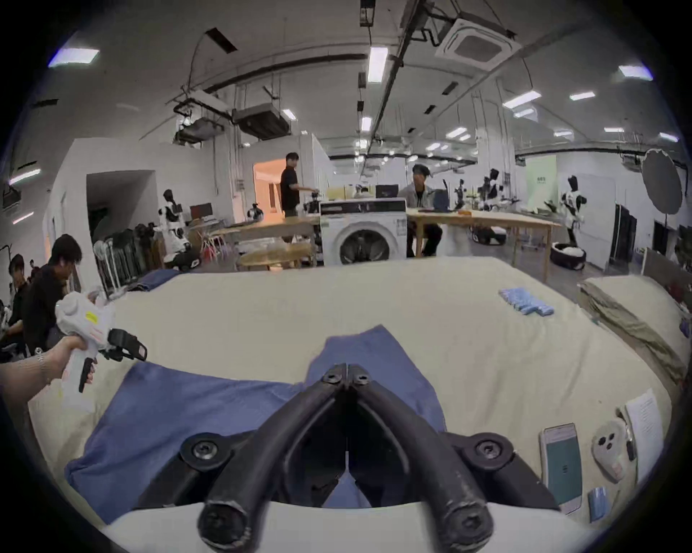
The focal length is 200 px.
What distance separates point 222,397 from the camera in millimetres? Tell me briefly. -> 270 mm or so.
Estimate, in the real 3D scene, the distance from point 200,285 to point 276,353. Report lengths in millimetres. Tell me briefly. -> About 648 mm, straight-line.
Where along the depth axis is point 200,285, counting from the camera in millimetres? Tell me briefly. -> Depth: 775 mm.
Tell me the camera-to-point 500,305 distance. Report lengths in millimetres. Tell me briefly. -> That's 481 mm.
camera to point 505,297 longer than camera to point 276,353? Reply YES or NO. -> YES
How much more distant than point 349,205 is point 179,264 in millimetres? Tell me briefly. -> It's 1535 mm farther away.
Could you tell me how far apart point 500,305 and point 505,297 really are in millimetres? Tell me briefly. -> My estimate is 54 mm.
